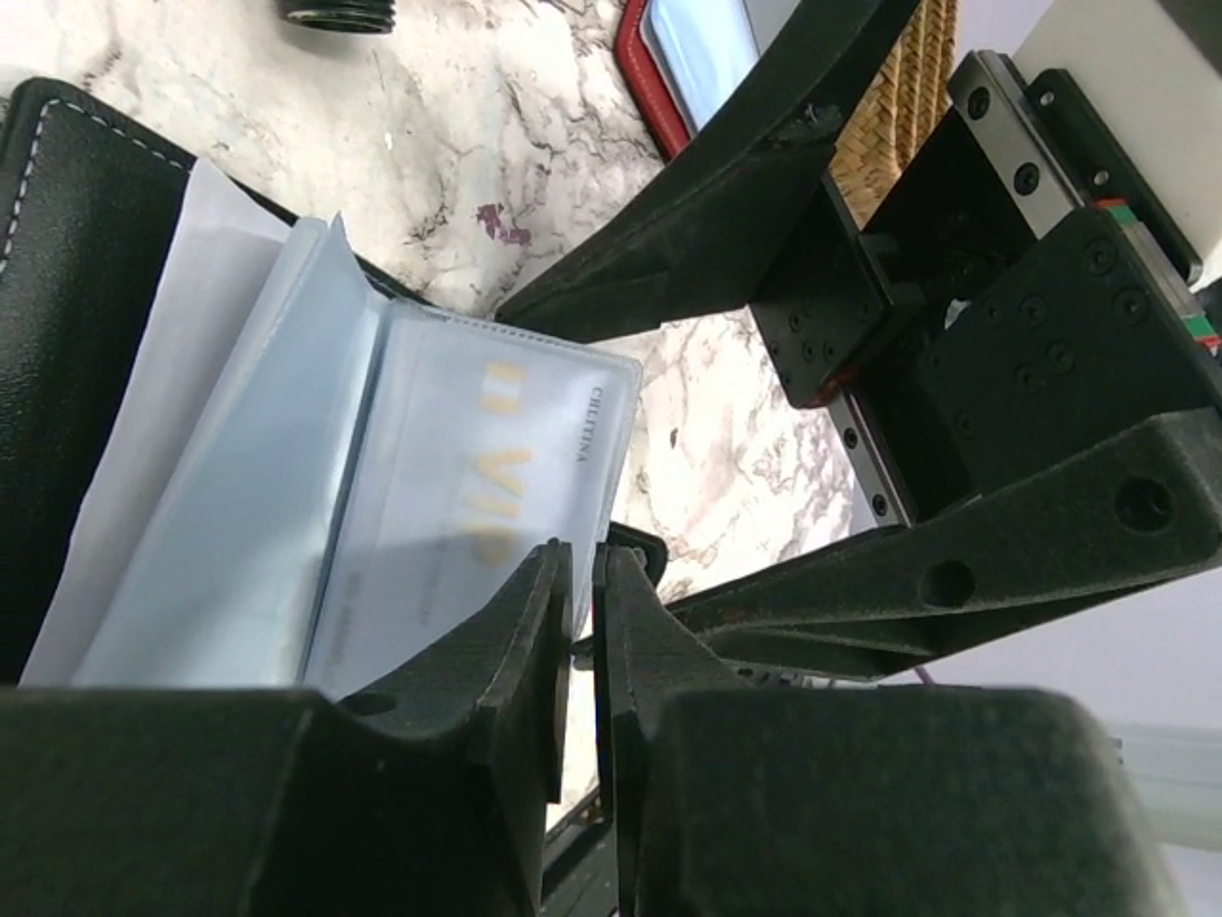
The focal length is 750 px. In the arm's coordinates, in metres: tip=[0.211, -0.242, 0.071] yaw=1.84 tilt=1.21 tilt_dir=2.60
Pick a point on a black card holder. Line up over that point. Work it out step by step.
Black card holder: at (90, 182)
Going straight down, the gripper lands at: (458, 542)
Offset right in the picture ≈ -0.055 m
Offset up in the picture ≈ 0.069 m
Picture right, in the arm's axes = (cos(yaw), sin(yaw)) = (cos(1.84), sin(1.84)) = (-0.266, 0.964)
Picture up, in the arm's axes = (-sin(yaw), cos(yaw)) = (-0.964, -0.266)
Move = offset right × picture right + offset up × picture up = -0.055 × (-0.266, 0.964) + 0.069 × (-0.964, -0.266) = (-0.052, -0.071) m
Target = tip + move = (0.211, -0.242) + (-0.052, -0.071) = (0.159, -0.313) m
Distance to move = √((-0.052)² + (-0.071)²) = 0.088 m
Lined up to begin with (within 0.02 m)? 0.088 ≥ 0.02, so no
